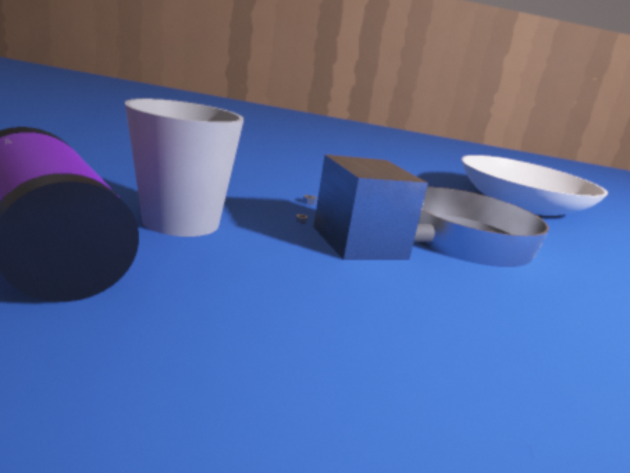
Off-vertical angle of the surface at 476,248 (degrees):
9
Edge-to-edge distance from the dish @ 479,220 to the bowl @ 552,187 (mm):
66
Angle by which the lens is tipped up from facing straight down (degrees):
70
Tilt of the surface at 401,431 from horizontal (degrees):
0
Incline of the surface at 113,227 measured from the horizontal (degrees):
90
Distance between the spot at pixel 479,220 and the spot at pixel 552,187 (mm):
245
